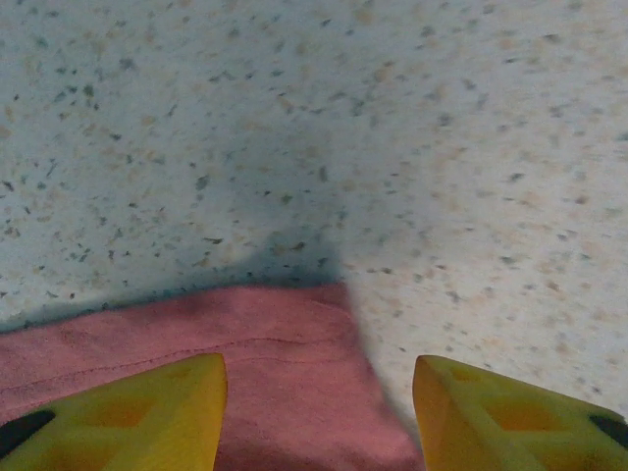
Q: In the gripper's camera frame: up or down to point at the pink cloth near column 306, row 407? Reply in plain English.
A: It's down.
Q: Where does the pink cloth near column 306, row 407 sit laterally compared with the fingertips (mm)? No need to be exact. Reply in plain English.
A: Around 4 millimetres left.
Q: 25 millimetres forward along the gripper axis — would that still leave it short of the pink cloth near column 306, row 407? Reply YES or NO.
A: NO
